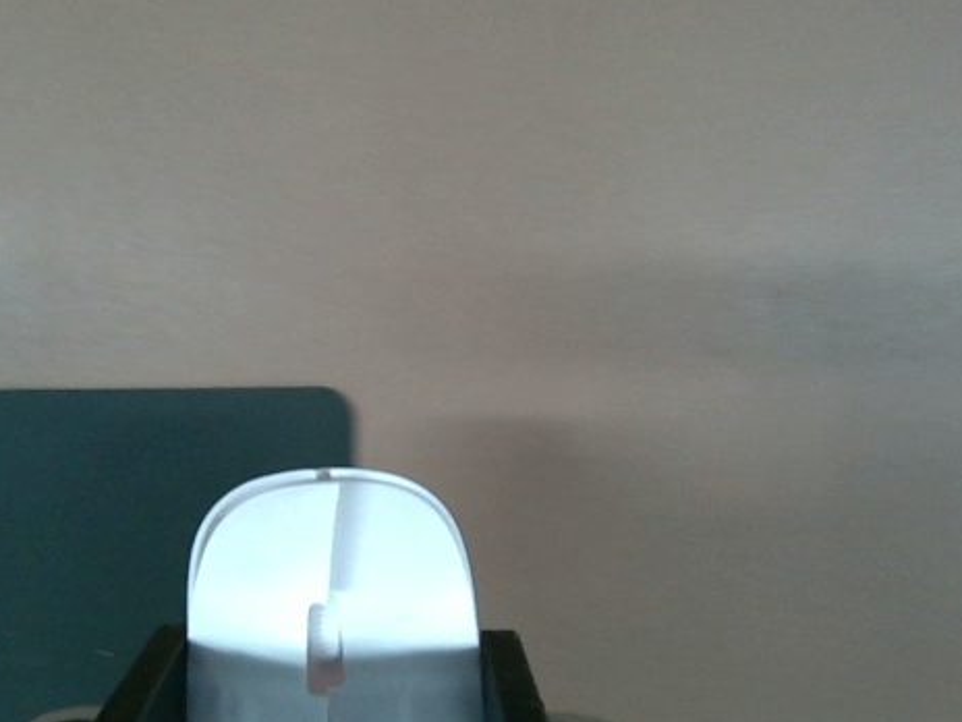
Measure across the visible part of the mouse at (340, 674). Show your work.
True size ≈ 5.3 cm
Endpoints: (187, 674), (479, 674)
Apparent size = 479 - 187 = 292 px
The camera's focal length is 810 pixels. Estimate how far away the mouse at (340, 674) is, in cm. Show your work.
Depth = focal length * true size / apparent size = 810 * 5.3 / 292 = 14.7 cm
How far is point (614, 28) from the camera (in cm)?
24.1
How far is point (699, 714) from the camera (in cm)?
26.8
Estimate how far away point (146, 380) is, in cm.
25.8
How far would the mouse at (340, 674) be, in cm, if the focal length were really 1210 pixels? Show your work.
Depth = focal length * true size / apparent size = 1210 * 5.3 / 292 = 22.0 cm
